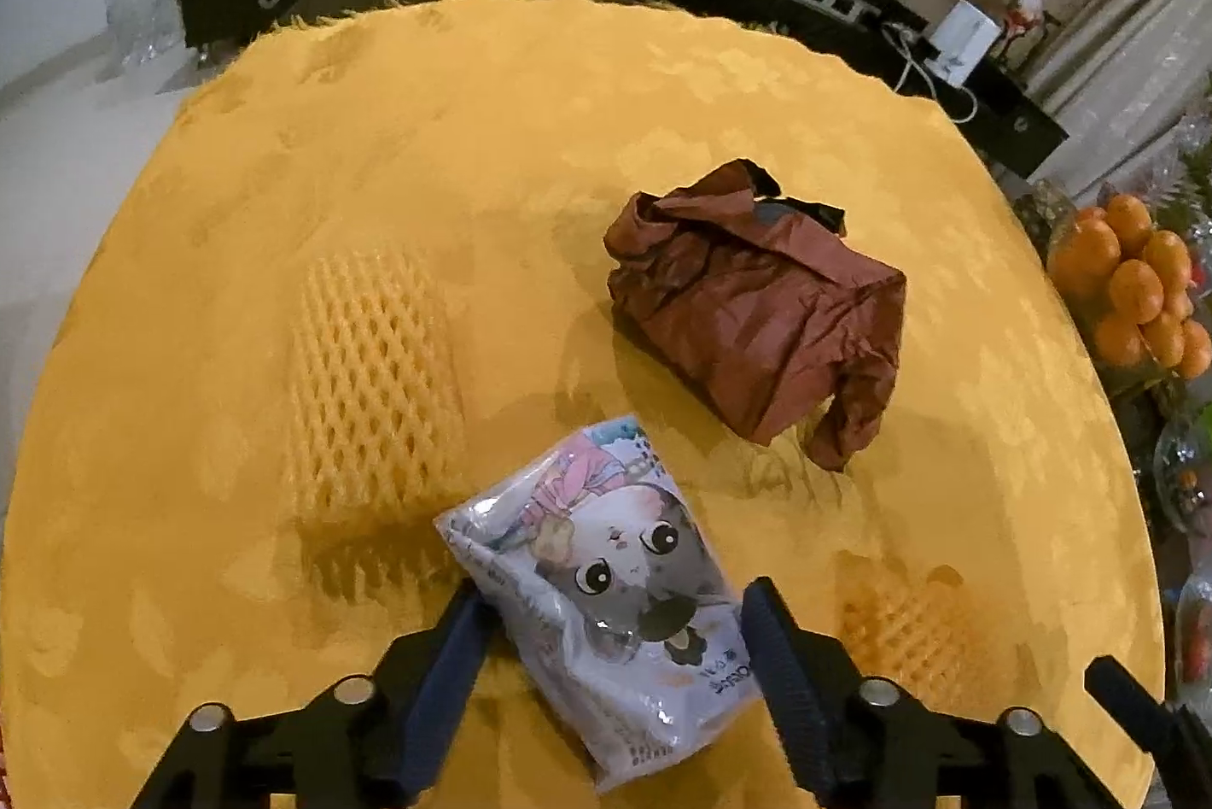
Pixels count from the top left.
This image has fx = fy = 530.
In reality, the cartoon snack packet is 48 millimeters wide.
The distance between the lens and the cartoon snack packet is 105 millimeters.
